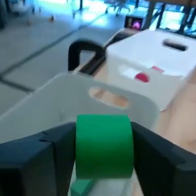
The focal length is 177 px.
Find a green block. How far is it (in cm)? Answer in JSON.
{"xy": [103, 142], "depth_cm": 9.0}
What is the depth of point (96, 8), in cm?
396.1
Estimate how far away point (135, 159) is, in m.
0.089
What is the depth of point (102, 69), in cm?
41.0
